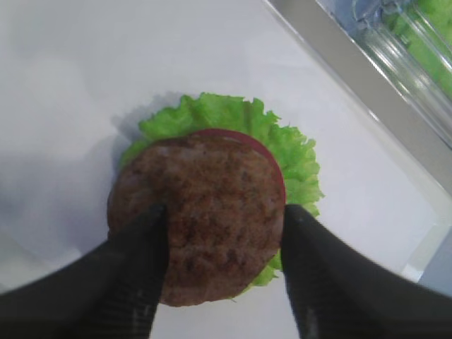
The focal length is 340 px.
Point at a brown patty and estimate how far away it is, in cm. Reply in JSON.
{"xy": [217, 186], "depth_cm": 15.4}
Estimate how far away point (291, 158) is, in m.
0.204
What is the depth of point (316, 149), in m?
0.232
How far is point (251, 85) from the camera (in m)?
0.218
